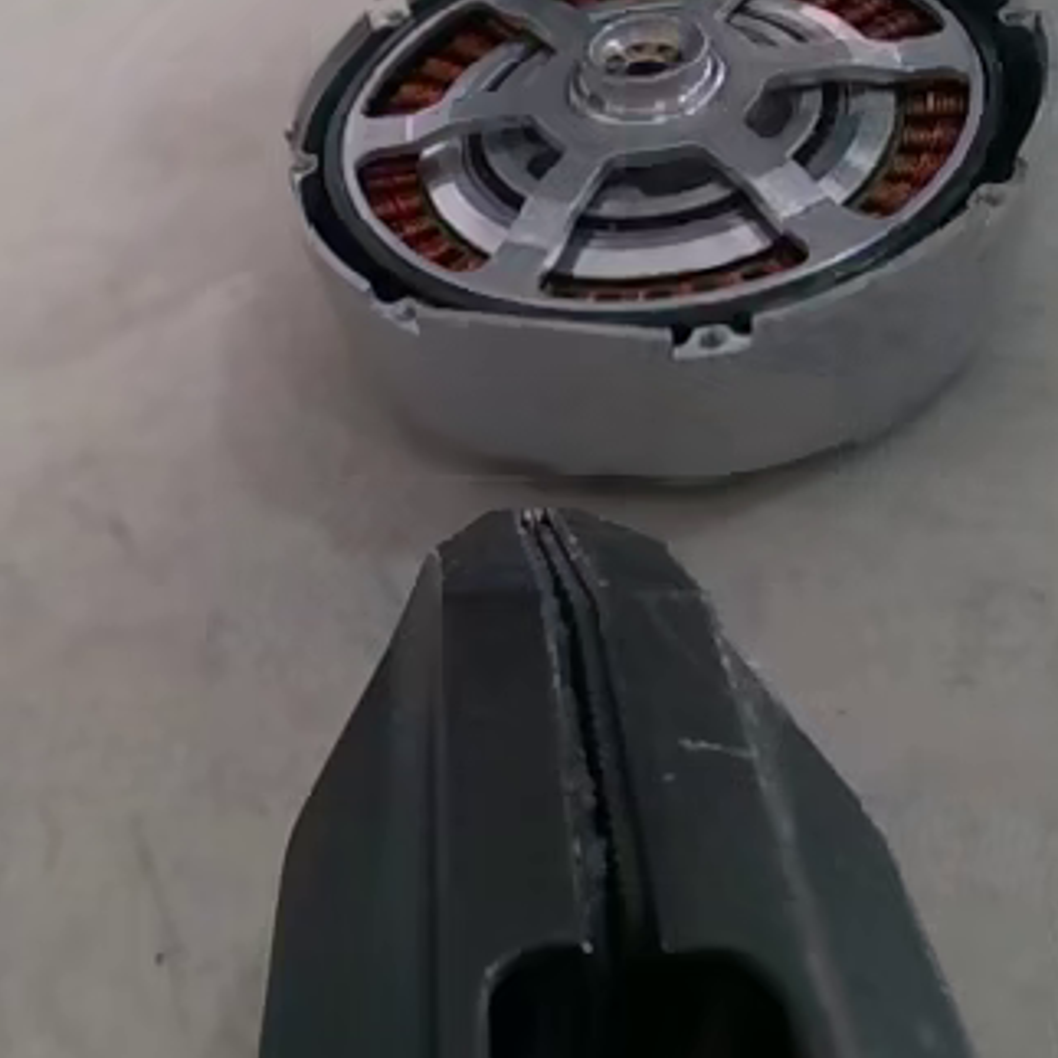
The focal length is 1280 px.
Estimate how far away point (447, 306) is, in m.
0.139
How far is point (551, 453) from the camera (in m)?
0.142
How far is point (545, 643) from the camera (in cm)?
7.3
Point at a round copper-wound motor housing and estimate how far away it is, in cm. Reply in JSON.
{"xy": [666, 185], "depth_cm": 14.6}
